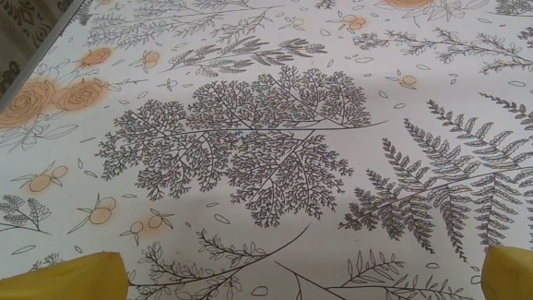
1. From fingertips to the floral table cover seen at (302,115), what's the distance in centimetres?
Roughly 12.0 centimetres.
